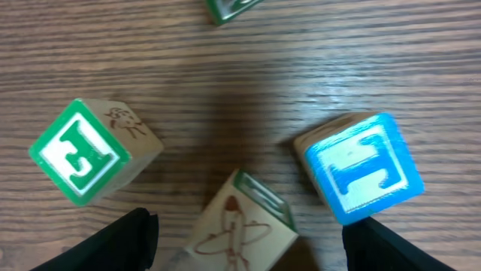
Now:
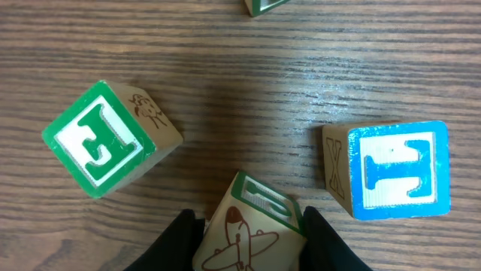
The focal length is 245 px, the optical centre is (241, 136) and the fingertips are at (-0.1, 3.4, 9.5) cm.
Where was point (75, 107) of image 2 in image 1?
[55, 124]
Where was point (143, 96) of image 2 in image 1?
[122, 109]
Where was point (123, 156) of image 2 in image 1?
[102, 166]
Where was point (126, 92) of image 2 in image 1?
[103, 107]
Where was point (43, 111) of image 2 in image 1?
[36, 129]
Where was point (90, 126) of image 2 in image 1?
[71, 141]
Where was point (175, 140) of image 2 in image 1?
[154, 147]
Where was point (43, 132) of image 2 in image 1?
[29, 150]
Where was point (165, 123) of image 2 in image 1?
[144, 132]
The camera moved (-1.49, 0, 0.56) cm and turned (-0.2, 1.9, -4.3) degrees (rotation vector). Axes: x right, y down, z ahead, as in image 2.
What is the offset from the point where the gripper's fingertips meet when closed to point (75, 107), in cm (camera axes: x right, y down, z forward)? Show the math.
In image 1: (55, 124)
Lens distortion: small
Corrected for the turn = (55, 124) rotated by (0.2, -1.9, 4.3) degrees = (43, 108)
Shift in x = 43 − 75 = -32 px
Pixels from centre = 43 − 241 = -198 px
Depth = (focal length × move right − pixels from centre × move ahead) ÷ shift = (245 × (-1.49) − (-198) × 0.56) ÷ (-32) = (-365.05 − (-110.88)) ÷ (-32) = -254.17 ÷ (-32) = 7.9 cm
Right of the camera = (x − centre x) × depth ÷ focal length = (75 − 241) × 7.9 ÷ 245 = -5.4 cm
Down from the camera = (y − centre y) × depth ÷ focal length = (107 − 136) × 7.9 ÷ 245 = -0.9 cm
Offset = (right, down, depth) − fingertips = (-5.4, -0.9, 7.9) − (-0.1, 3.4, 9.5) = (-5.3, -4.3, -1.6) cm
Would the fingertips close on that exact spot? no
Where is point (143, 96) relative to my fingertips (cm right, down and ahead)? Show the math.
In image 1: (122, 109)
Lens distortion: small
Corrected for the turn = (122, 109) rotated by (0.2, -1.9, 4.3) degrees = (114, 98)
Shift in x = 114 − 143 = -29 px
Pixels from centre = 114 − 241 = -127 px
Depth = (focal length × move right − pixels from centre × move ahead) ÷ shift = (245 × (-1.49) − (-127) × 0.56) ÷ (-29) = (-365.05 − (-71.12)) ÷ (-29) = -293.93 ÷ (-29) = 10.1 cm
Right of the camera = (x − centre x) × depth ÷ focal length = (143 − 241) × 10.1 ÷ 245 = -4.0 cm
Down from the camera = (y − centre y) × depth ÷ focal length = (96 − 136) × 10.1 ÷ 245 = -1.6 cm
Offset = (right, down, depth) − fingertips = (-4.0, -1.6, 10.1) − (-0.1, 3.4, 9.5) = (-3.9, -5.0, 0.6) cm
Would the fingertips close on that exact spot? no
